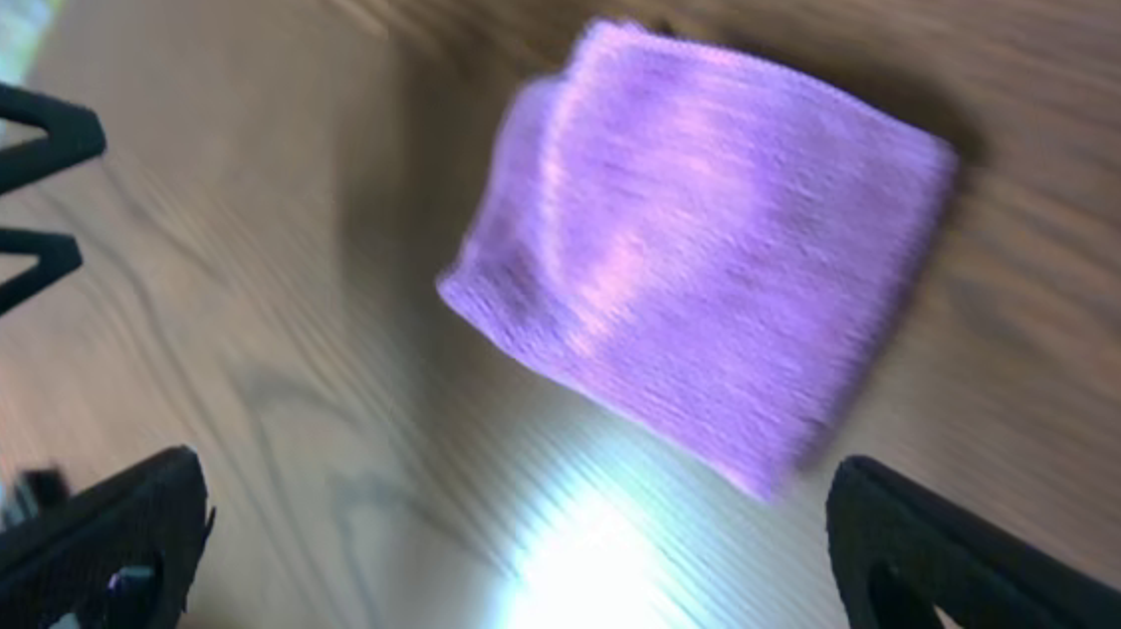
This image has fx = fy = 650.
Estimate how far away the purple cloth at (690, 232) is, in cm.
21.8
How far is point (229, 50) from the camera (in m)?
0.455
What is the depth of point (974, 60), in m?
0.224
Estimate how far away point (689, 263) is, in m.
0.218
